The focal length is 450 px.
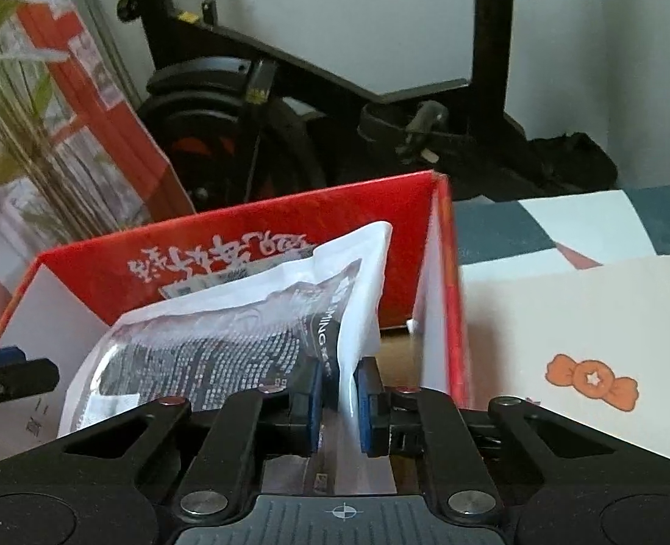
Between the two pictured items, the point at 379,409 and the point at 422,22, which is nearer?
the point at 379,409

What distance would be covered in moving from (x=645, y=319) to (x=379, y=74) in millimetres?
881

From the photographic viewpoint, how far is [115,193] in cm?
68.9

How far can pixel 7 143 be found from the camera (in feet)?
1.634

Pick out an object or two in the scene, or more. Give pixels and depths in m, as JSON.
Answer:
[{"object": "red box", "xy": [239, 214], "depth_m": 0.244}, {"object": "cream mat", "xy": [666, 324], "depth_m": 0.238}]

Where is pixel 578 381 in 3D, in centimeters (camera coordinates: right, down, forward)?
(14.6, 6.7, 24.2)

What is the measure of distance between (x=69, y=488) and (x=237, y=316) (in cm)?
12.0

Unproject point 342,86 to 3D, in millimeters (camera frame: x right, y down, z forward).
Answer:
(13, -319, 740)

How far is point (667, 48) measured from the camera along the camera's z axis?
1.563 feet

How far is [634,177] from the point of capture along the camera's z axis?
2.580ft

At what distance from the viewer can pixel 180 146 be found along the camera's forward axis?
88.2 cm

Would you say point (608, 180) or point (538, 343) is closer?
point (538, 343)

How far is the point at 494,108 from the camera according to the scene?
0.701m

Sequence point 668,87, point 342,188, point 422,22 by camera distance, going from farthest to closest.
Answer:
point 422,22
point 668,87
point 342,188

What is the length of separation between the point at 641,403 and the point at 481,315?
12.6 centimetres

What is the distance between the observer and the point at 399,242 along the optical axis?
24.0cm

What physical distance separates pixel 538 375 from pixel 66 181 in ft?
2.199

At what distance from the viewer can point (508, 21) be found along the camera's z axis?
579 mm
